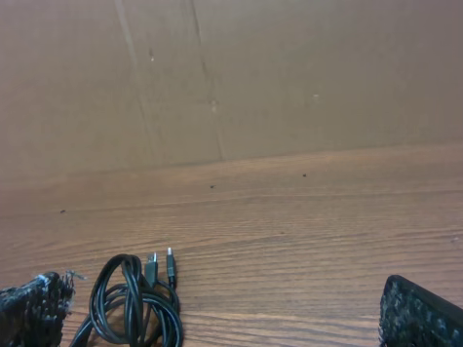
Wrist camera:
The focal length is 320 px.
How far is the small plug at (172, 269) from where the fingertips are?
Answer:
The gap is 285 millimeters.
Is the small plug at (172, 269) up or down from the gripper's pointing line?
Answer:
Move the gripper down.
